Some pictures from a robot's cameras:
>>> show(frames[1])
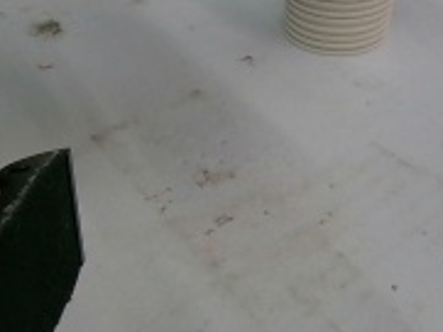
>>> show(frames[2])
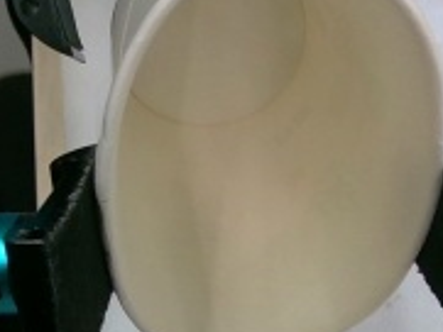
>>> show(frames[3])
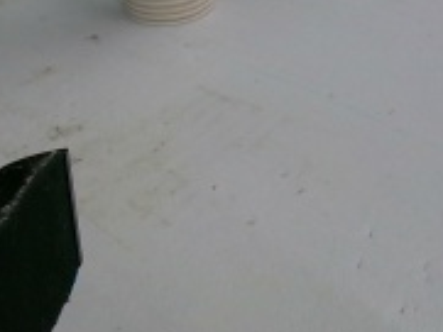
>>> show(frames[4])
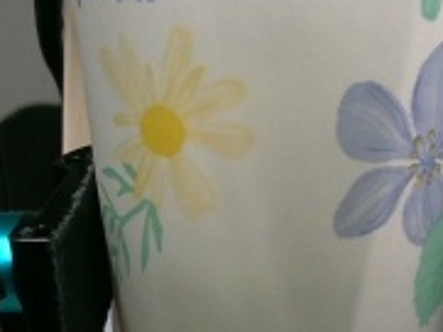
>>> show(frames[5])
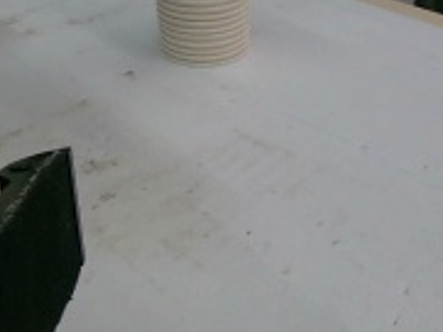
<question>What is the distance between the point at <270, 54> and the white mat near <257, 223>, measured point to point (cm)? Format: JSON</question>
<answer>{"answer_cm": 19.7}</answer>
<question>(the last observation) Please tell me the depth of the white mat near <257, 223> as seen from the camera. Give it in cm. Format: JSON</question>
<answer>{"answer_cm": 27.8}</answer>
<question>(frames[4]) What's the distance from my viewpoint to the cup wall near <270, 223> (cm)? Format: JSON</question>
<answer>{"answer_cm": 7.4}</answer>
